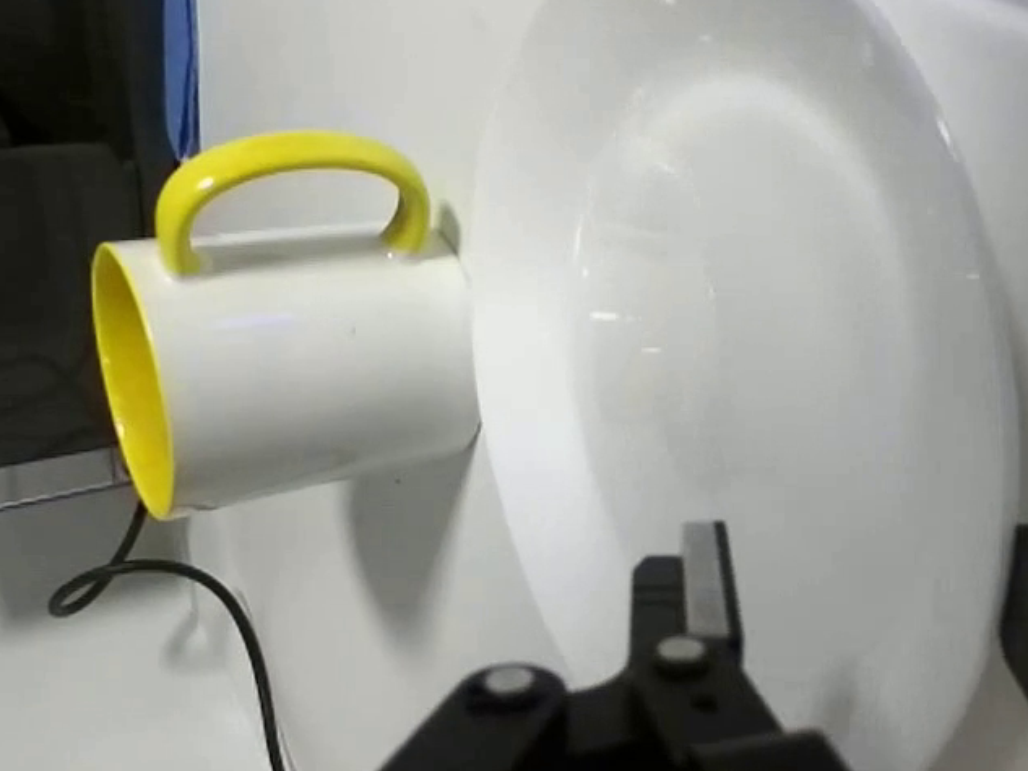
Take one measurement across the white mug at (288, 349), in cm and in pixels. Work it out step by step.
Physical size ~ 9.8 cm
Opposite edges: (240, 140), (319, 482)
Size in the image = sqrt((319 - 240)**2 + (482 - 140)**2) = 351 px
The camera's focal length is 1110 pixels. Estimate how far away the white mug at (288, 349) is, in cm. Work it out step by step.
Depth = focal length * physical size / size in the image = 1110 * 9.8 / 351 = 31.0 cm
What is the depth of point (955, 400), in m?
0.193
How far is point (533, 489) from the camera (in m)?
0.298
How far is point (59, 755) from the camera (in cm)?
70.6
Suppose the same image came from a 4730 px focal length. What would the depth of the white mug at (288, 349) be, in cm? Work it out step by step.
Depth = focal length * physical size / size in the image = 4730 * 9.8 / 351 = 132.1 cm
